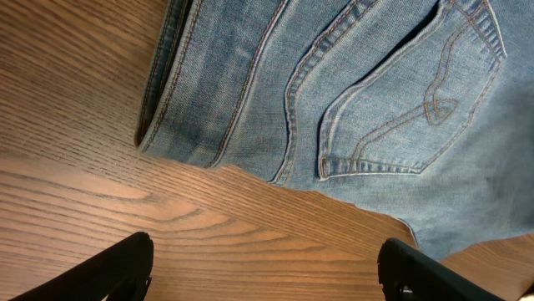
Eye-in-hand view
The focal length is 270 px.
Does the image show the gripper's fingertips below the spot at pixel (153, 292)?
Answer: no
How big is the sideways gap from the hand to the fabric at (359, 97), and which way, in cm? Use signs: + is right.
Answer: 7.0
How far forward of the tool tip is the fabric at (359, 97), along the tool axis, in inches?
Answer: 5.2
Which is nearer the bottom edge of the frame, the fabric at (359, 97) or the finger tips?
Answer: the finger tips
